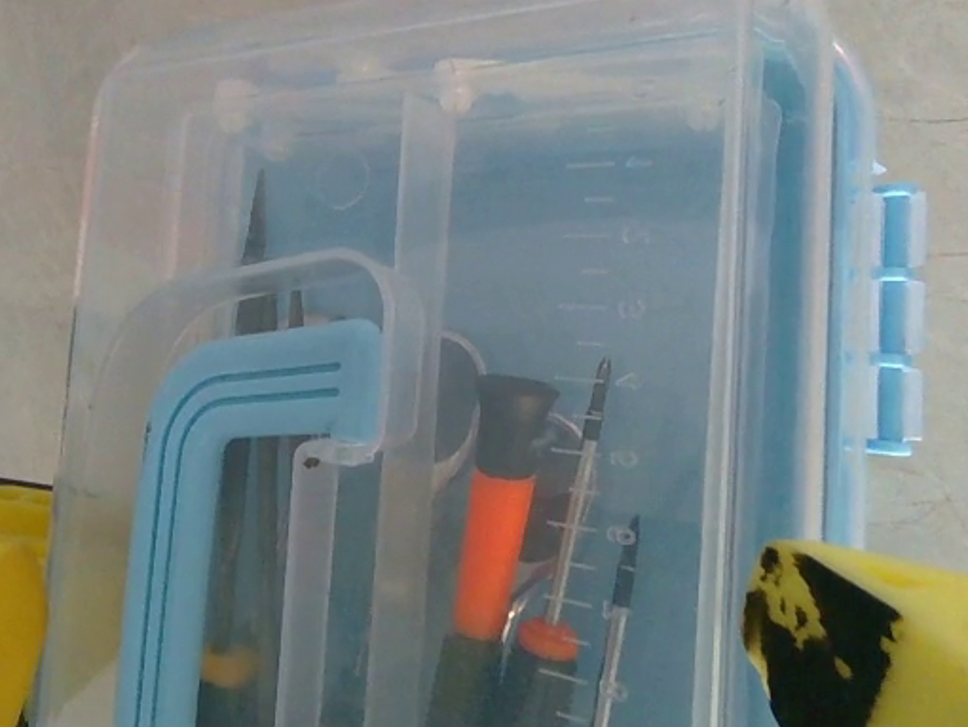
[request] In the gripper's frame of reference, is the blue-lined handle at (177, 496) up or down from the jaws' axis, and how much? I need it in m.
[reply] It's 0.022m down in the gripper's frame.
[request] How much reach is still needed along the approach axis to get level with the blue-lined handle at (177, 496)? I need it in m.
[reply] 0.041m in the pointing direction.
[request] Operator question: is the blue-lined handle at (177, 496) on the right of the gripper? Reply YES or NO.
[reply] NO
